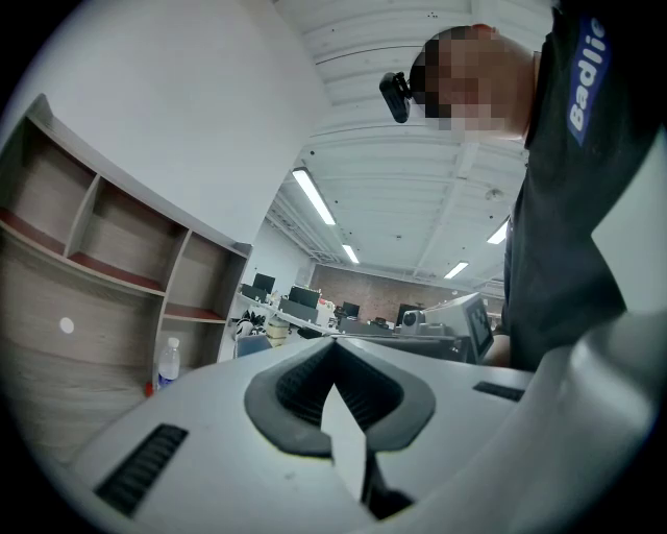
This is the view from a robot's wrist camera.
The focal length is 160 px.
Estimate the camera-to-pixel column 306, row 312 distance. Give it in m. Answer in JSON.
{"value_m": 2.523}
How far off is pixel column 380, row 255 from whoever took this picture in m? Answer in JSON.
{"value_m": 4.145}
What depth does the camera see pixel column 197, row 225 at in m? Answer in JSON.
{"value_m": 0.463}
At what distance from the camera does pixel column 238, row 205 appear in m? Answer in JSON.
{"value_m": 0.615}
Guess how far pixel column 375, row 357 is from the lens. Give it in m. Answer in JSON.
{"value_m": 0.071}
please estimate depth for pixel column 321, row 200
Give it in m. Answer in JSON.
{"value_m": 2.025}
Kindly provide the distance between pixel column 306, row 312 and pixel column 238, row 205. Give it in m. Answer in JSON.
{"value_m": 2.171}
